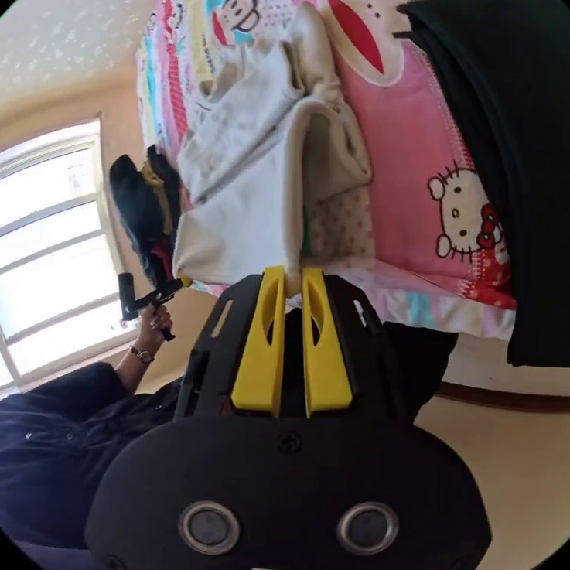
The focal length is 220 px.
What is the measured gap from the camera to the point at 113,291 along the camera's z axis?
1247 millimetres

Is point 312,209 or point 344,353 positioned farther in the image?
point 312,209

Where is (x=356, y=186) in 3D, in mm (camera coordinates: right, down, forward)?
(73, -100, 200)

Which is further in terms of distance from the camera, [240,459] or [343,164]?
[343,164]

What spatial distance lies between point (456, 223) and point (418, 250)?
44 mm

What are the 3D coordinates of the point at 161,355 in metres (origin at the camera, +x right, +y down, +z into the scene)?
(-0.891, 0.514, 1.384)

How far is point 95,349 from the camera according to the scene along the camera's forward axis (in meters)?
1.137

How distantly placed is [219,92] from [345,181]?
0.298m

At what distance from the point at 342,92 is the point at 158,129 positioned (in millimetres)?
810

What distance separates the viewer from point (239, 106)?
25.2 centimetres

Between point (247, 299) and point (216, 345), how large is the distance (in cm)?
2.6

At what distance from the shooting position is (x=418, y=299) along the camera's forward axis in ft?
0.637

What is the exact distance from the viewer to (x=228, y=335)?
81 mm

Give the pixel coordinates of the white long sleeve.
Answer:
(258,151)

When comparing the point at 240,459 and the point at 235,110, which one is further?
the point at 235,110

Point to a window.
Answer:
[33,245]

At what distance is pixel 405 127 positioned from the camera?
0.474 feet

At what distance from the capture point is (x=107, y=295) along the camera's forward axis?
4.016 feet

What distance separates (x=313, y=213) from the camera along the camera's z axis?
254mm
